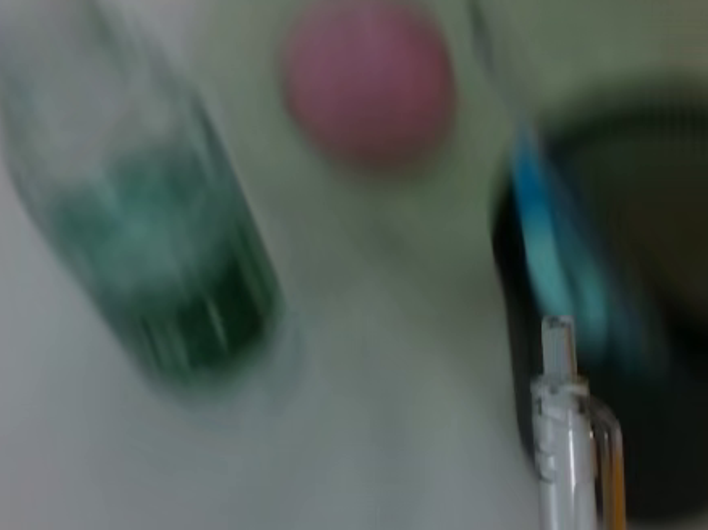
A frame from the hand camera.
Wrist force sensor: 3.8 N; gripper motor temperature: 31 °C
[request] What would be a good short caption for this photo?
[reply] A blurred tabletop view of a few colorful everyday objects.
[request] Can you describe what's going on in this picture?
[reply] A blurry close view looks down on a pale surface with a clear and green bottle-like object on the left and a round pink object near the top. On the right is a dark container with something blue across it, and a clear-and-white pen-like object pokes up in sharper focus at the bottom.
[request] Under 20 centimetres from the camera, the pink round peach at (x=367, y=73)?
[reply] No
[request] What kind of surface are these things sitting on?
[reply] They seem to be on a plain, pale surface with a slightly greenish tint in places.
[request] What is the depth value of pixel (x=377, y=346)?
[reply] The camera is 38.4 centimetres from pixel (x=377, y=346).
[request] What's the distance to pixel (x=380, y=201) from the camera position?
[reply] Approximately 41.9 centimetres.
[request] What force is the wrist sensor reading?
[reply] 3.8 N
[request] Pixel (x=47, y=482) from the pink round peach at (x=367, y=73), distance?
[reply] I'd say 20.1 centimetres.
